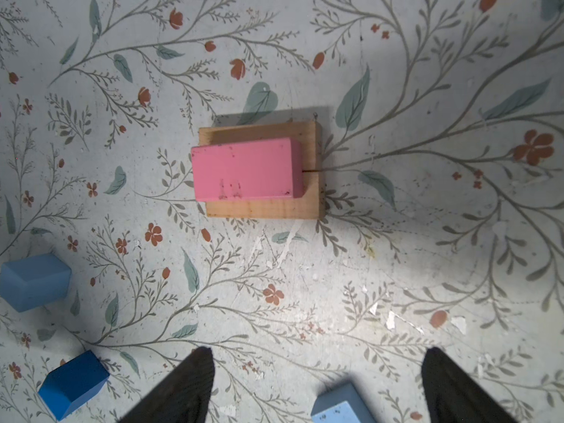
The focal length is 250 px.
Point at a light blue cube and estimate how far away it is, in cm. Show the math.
Pixel: (34, 278)
Edges: (29, 257), (40, 305)
Size in the image = √((40 − 29)² + (305 − 257)²) = 49 px
Real size ≈ 3.9 cm
Distance from the camera = focal length × real size ÷ size in the image = 250 × 3.9 ÷ 49 = 19.9 cm
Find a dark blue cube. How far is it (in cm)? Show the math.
Pixel: (74, 382)
Edges: (61, 366), (86, 401)
Size in the image = √((86 − 61)² + (401 − 366)²) = 43 px
Real size ≈ 3.5 cm
Distance from the camera = focal length × real size ÷ size in the image = 250 × 3.5 ÷ 43 = 20.3 cm
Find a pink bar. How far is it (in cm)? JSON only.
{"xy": [253, 169], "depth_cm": 13.0}
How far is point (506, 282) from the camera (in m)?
0.13
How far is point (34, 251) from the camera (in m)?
0.24
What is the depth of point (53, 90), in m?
0.20
